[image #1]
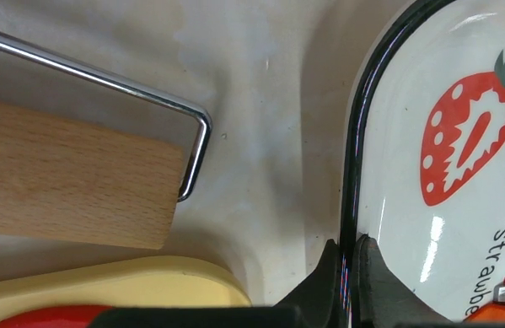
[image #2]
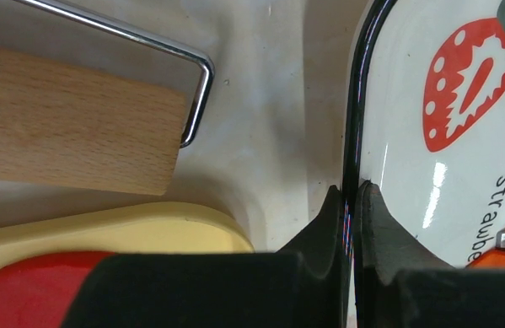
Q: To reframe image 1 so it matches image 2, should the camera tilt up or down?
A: down
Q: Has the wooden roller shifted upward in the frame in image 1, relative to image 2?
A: no
